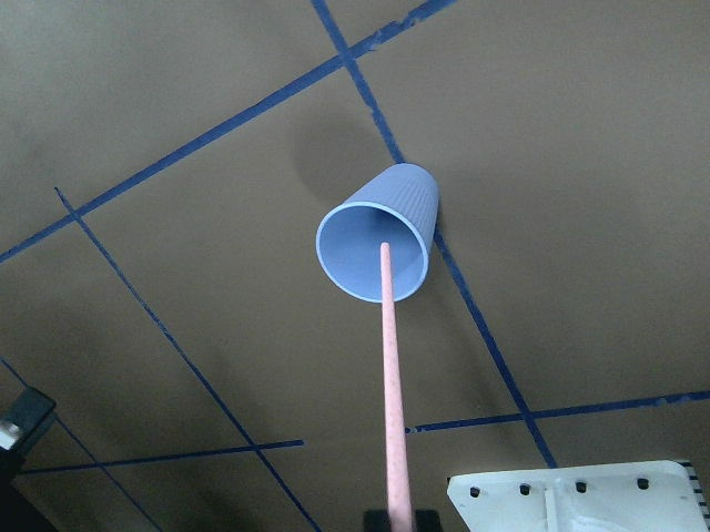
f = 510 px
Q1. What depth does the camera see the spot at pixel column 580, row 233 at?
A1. 41.3 cm

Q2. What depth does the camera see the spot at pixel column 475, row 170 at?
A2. 41.5 cm

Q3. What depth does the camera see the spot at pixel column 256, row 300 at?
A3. 57.8 cm

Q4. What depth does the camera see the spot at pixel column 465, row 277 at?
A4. 47.1 cm

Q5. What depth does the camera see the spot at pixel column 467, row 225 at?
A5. 44.2 cm

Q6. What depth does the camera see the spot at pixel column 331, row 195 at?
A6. 47.3 cm

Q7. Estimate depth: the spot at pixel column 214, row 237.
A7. 55.0 cm

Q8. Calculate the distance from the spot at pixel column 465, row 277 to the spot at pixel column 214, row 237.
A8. 26.7 cm

